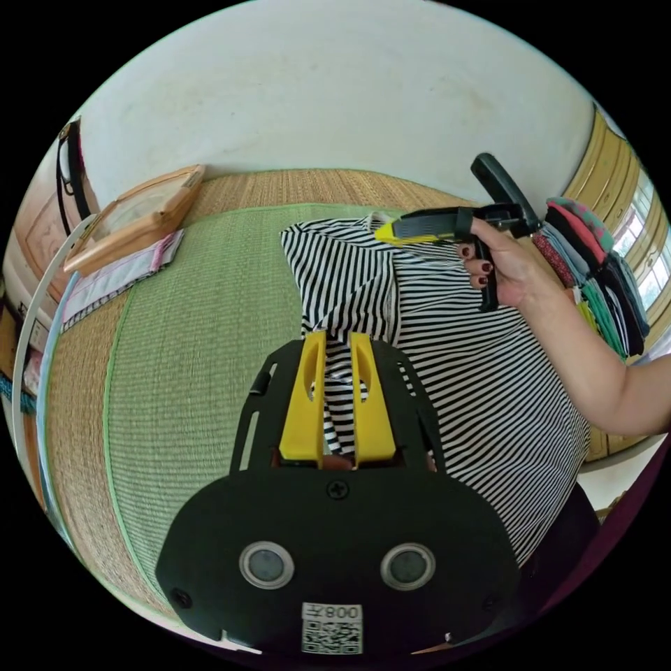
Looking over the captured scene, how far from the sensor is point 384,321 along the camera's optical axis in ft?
0.929

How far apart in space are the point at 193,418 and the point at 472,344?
43.1 cm

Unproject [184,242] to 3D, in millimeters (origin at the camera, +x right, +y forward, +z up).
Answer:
(-321, 305, 208)

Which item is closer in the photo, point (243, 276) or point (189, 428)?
point (189, 428)

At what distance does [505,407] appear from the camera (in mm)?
251

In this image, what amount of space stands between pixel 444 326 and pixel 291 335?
247 mm

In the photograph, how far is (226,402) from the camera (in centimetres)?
20.4

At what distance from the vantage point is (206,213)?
13.99 inches

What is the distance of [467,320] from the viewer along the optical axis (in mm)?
320

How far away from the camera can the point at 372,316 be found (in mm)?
281

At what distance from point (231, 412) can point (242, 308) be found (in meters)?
0.143

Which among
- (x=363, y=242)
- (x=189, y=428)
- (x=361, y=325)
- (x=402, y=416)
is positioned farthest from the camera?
(x=363, y=242)

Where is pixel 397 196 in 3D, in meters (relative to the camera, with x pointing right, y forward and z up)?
(0.193, 0.517, 0.470)

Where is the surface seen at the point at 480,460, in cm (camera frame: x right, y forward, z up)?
(20.8, 20.9, -17.2)

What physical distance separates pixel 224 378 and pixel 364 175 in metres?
0.762

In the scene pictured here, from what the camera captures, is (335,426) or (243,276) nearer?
(335,426)

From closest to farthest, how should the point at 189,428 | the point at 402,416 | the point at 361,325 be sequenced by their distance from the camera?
the point at 402,416 < the point at 189,428 < the point at 361,325

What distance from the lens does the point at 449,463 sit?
20.4 centimetres

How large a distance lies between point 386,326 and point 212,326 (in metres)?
0.248

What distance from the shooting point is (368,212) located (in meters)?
0.424

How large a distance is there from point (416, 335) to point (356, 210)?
34.9 cm

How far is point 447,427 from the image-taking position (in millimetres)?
225
